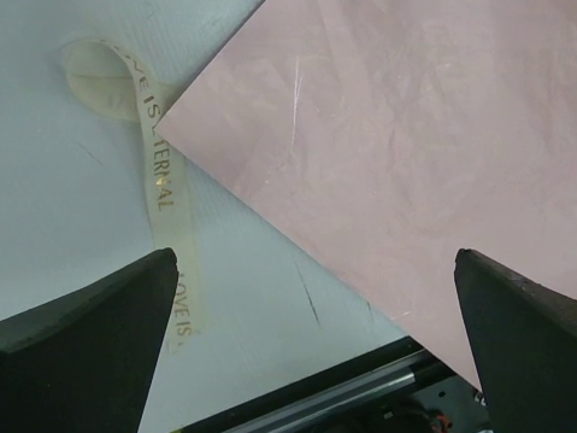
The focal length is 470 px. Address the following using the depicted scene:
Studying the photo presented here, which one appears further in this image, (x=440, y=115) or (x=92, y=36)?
(x=440, y=115)

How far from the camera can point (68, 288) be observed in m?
0.310

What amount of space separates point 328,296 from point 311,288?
1.5 cm

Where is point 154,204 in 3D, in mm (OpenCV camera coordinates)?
(-82, -8, 296)

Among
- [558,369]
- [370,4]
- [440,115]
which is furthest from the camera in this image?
[440,115]

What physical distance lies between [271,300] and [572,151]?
0.810ft

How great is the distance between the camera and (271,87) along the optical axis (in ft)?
0.921

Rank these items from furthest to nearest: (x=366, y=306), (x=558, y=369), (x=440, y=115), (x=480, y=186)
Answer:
(x=366, y=306) > (x=480, y=186) > (x=440, y=115) > (x=558, y=369)

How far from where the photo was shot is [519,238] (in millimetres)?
355

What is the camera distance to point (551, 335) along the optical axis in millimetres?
85

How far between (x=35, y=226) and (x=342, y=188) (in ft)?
0.623

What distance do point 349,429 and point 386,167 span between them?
0.748 ft

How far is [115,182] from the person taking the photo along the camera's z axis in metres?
0.288

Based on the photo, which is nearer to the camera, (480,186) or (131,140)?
(131,140)

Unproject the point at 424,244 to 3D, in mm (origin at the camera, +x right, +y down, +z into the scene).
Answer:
(100, 20, 342)

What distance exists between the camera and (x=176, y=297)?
1.066ft

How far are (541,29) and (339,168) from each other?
0.527 feet

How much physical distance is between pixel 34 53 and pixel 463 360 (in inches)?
14.86

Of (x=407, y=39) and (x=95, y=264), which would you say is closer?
(x=407, y=39)

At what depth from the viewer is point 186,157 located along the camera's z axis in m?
0.288

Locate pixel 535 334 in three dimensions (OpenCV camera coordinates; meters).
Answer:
(0.049, 0.023, 0.091)

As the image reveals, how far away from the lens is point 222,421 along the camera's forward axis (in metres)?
0.379

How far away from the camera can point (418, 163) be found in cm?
31.6
